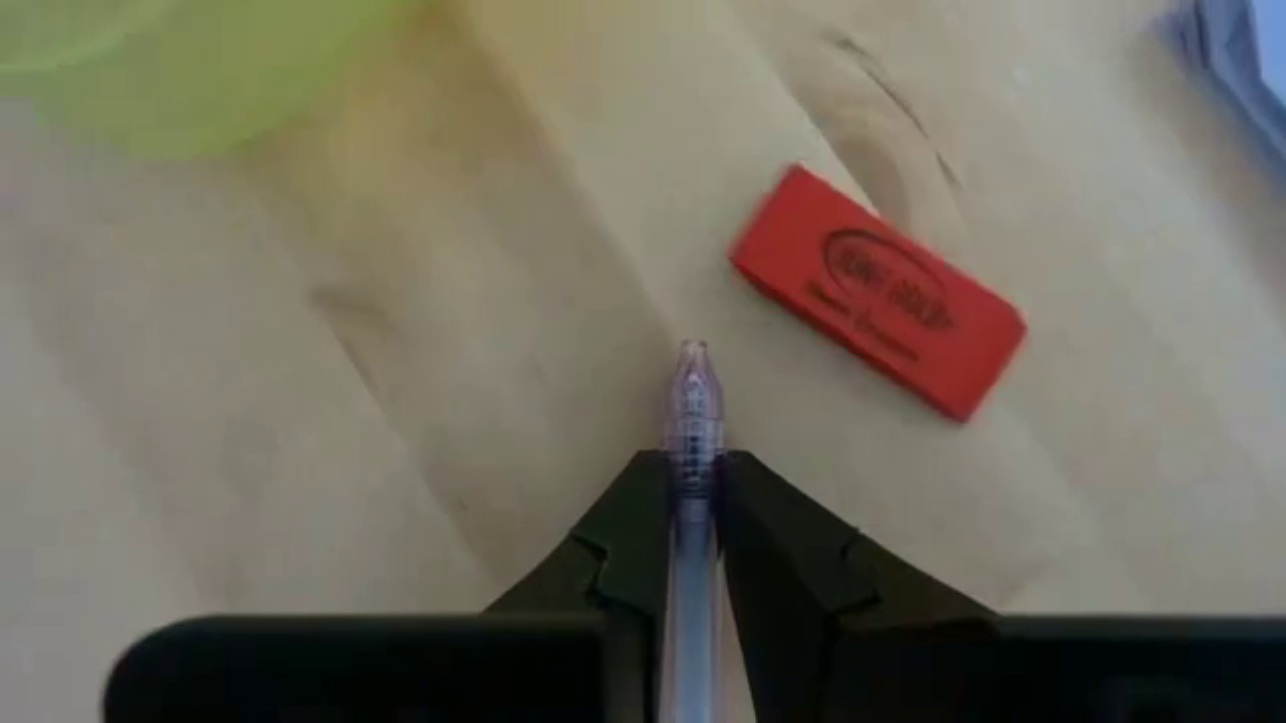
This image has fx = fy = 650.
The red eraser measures twenty-one millimetres across.
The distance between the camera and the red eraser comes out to one hundred seven millimetres.
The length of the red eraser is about forty-eight millimetres.
